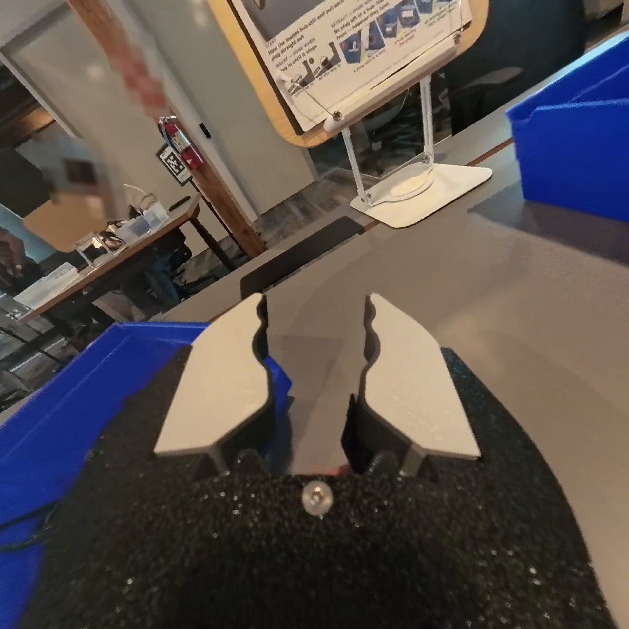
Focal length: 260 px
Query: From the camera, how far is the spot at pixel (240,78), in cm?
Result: Roughly 292.7cm from the viewpoint.
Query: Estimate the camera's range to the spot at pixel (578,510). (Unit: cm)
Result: That's 13.5cm.
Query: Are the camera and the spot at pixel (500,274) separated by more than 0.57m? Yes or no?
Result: no
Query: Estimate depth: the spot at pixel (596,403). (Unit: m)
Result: It's roughly 0.161m from the lens.
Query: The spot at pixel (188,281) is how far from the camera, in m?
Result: Roughly 3.133m from the viewpoint.
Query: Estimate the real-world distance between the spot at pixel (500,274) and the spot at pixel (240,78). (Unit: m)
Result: About 3.843m apart.
